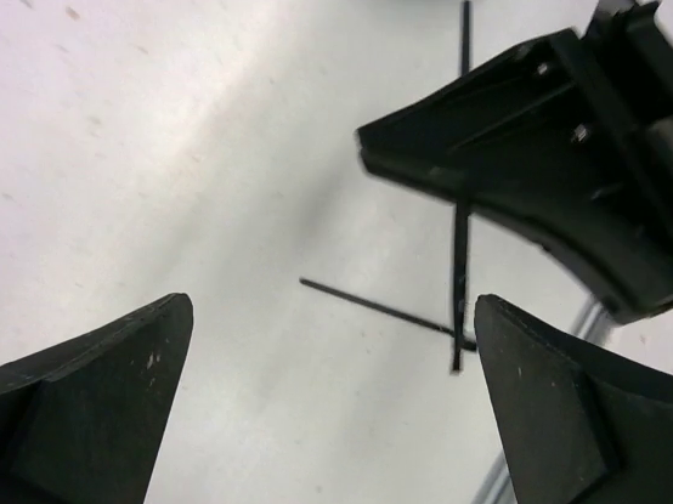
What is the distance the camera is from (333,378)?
0.390 metres

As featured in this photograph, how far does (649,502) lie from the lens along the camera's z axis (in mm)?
66

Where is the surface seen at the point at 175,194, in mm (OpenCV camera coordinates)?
(-116, -41, 345)

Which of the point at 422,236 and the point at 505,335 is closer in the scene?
the point at 505,335

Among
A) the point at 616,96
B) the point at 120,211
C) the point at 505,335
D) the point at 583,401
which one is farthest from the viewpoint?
the point at 120,211

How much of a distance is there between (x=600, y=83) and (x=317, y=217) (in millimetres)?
246

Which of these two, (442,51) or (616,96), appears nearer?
(616,96)

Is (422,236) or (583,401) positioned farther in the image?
(422,236)

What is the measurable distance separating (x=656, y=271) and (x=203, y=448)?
33.4 cm

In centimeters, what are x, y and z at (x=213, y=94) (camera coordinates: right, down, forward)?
(-8.9, -11.5, 34.6)

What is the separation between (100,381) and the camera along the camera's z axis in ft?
0.321

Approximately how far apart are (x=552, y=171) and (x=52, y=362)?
0.512ft

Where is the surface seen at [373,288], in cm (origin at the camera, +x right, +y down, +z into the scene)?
(3.1, 3.0, 39.4)

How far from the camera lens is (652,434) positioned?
0.062 metres

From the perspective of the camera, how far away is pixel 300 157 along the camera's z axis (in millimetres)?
368

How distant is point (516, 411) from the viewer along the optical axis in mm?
114

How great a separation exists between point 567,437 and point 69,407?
0.092 m

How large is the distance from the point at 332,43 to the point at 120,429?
0.333 m

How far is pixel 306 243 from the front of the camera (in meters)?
0.375

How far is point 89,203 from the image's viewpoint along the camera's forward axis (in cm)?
32.9

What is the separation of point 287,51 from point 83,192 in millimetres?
178

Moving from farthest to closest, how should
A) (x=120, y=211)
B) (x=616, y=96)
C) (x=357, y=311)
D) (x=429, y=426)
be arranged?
(x=429, y=426)
(x=357, y=311)
(x=120, y=211)
(x=616, y=96)

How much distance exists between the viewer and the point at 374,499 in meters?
0.410
